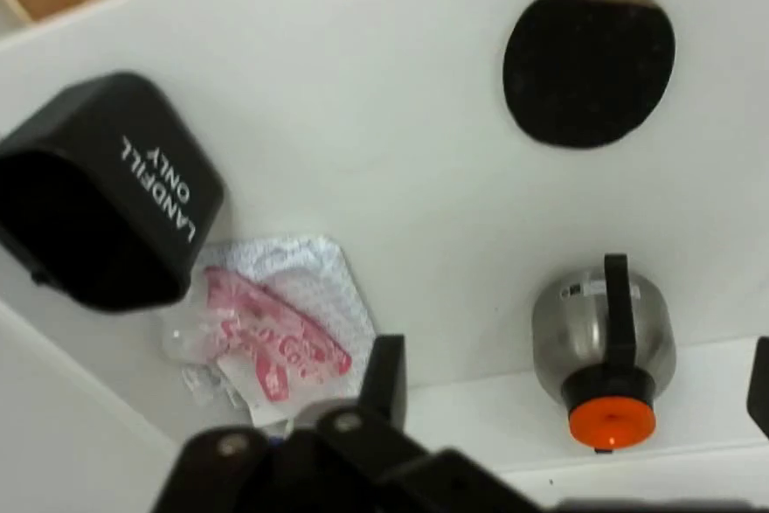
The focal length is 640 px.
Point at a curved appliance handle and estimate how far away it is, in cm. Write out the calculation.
Location: (615, 266)
Opposite edges: (619, 254), (621, 369)
Span in pixels = sqrt((621 - 619)^2 + (369 - 254)^2) = 115 px
Actual span ≈ 12.1 cm
Depth = focal length * actual span / span in pixels = 640 * 12.1 / 115 = 67.3 cm
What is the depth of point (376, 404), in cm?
12.6
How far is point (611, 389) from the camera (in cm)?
67.3
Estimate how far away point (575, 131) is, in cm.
64.7
